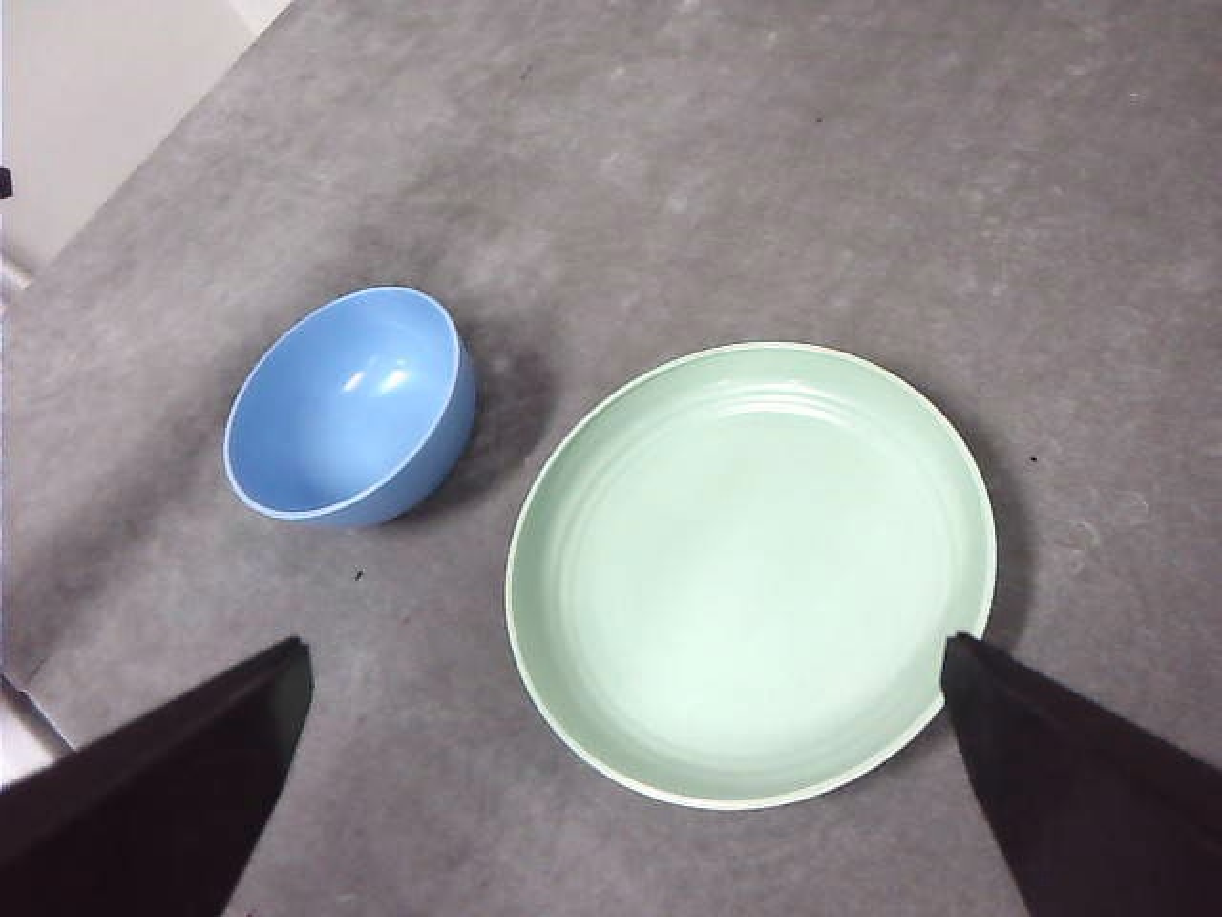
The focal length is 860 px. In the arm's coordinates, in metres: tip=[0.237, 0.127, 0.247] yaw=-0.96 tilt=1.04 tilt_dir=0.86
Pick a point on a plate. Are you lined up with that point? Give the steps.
Plate: at (749, 570)
Where the gripper would land, going straight down: (878, 901)
Error right in the picture: about -0.031 m
Error up in the picture: about 0.125 m
Picture right, in the arm's axes = (cos(yaw), sin(yaw)) = (cos(-0.96), sin(-0.96)) = (0.574, -0.819)
Picture up, in the arm's axes = (-sin(yaw), cos(yaw)) = (0.819, 0.574)
Move = error right * picture right + error up * picture up = -0.031 * (0.574, -0.819) + 0.125 * (0.819, 0.574) = (0.085, 0.097) m
New position = tip + move = (0.237, 0.127) + (0.085, 0.097) = (0.322, 0.224) m
Length of the move = sqrt(0.085^2 + 0.097^2) = 0.129 m
Lined up (within 0.02 m)? 0.129 >= 0.02, so no
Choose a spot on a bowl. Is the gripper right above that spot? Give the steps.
Bowl: at (354, 405)
Where the gripper would land, going straight down: (878, 901)
Error right in the picture: about -0.246 m
Error up in the picture: about 0.259 m
Picture right, in the arm's axes = (cos(yaw), sin(yaw)) = (cos(-0.96), sin(-0.96)) = (0.574, -0.819)
Picture up, in the arm's axes = (-sin(yaw), cos(yaw)) = (0.819, 0.574)
Move = error right * picture right + error up * picture up = -0.246 * (0.574, -0.819) + 0.259 * (0.819, 0.574) = (0.071, 0.350) m
New position = tip + move = (0.237, 0.127) + (0.071, 0.350) = (0.308, 0.477) m
Length of the move = sqrt(0.071^2 + 0.350^2) = 0.357 m
Lined up (within 0.02 m)? 0.357 >= 0.02, so no
